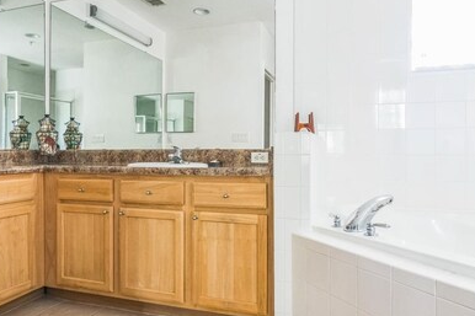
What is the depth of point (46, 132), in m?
2.704
